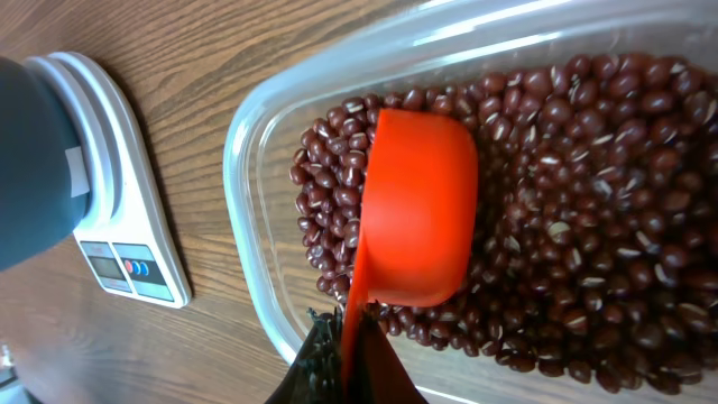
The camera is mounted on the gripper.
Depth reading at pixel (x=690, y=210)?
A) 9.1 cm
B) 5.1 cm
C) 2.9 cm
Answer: A
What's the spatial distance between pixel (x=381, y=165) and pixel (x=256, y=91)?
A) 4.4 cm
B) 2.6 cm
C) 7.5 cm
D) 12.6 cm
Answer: A
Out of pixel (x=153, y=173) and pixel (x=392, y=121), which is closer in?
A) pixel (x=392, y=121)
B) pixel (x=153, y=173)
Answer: A
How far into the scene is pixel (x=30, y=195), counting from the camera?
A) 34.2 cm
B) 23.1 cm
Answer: B
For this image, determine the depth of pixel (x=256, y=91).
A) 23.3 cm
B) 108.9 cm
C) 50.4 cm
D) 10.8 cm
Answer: D
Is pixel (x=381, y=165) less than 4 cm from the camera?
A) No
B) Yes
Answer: A
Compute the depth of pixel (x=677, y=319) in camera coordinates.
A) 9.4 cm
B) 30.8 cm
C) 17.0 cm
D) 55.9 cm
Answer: A
